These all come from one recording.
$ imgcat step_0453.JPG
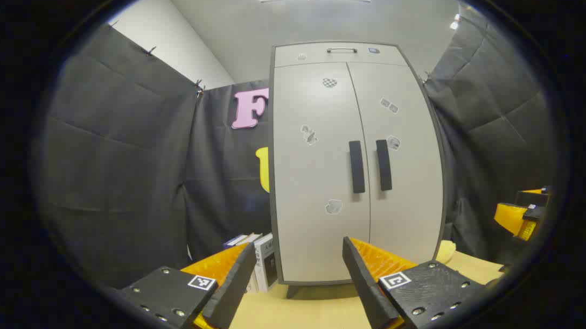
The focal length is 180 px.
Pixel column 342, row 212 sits 46.3 centimeters from the camera.
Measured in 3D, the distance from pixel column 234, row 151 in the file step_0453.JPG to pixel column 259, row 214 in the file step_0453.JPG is 54.8 centimeters.
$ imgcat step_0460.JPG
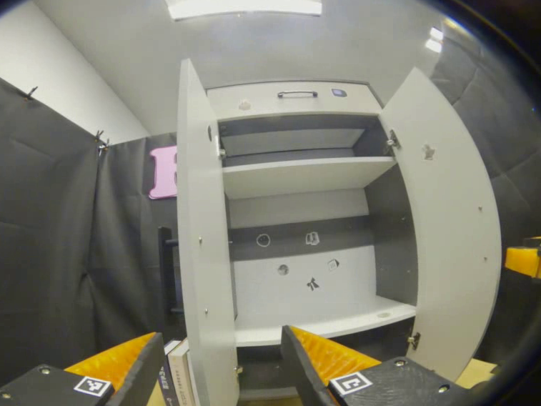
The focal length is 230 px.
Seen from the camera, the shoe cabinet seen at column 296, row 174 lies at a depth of 35.8 centimeters.
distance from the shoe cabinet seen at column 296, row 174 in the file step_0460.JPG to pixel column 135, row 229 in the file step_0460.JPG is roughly 41.7 centimeters
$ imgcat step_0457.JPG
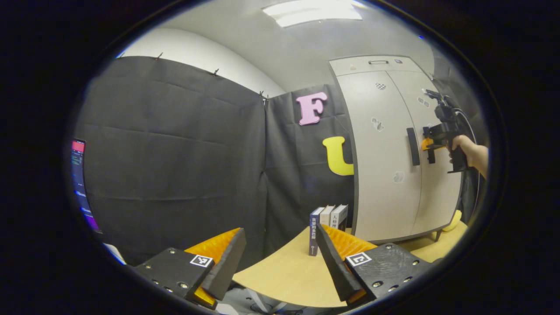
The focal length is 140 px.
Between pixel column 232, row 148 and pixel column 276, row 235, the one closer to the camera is pixel column 232, row 148.
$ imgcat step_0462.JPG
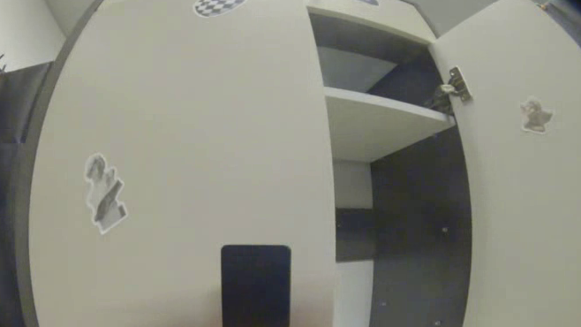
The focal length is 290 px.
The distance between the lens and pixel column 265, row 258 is 9.5 centimeters.
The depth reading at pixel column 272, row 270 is 9.4 centimeters.
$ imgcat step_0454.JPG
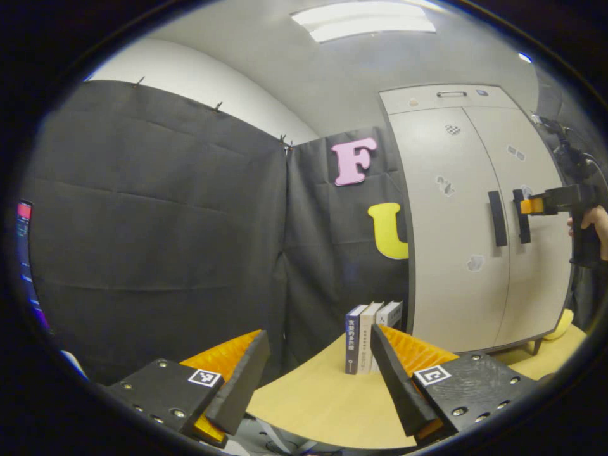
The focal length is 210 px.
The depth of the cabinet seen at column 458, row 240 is 42.3 centimeters.
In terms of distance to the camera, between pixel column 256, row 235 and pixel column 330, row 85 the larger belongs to pixel column 330, row 85.
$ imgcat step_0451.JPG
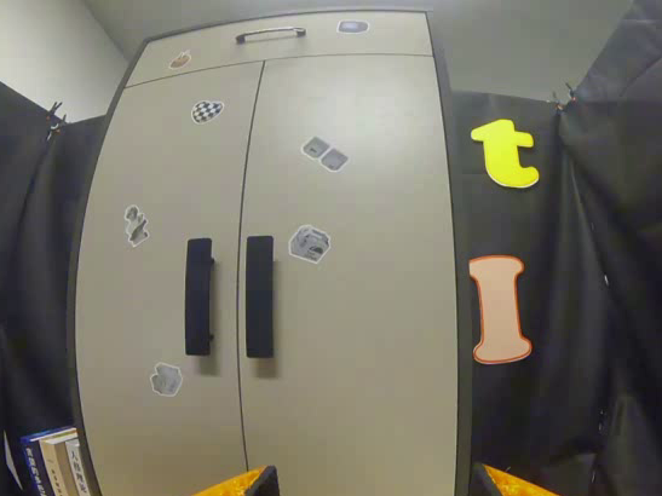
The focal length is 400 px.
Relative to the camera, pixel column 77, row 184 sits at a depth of 113.4 centimeters.
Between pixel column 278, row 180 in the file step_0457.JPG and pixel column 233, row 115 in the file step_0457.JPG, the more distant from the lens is pixel column 278, row 180 in the file step_0457.JPG.
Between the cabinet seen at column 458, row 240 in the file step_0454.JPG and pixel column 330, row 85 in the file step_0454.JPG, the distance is 263.9 centimeters.
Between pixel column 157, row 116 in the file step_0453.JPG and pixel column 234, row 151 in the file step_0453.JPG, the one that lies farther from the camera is pixel column 234, row 151 in the file step_0453.JPG.
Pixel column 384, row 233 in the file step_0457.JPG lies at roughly 39.2 centimeters from the camera.
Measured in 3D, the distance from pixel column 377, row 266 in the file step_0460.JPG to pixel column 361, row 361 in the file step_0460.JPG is 34.8 centimeters.
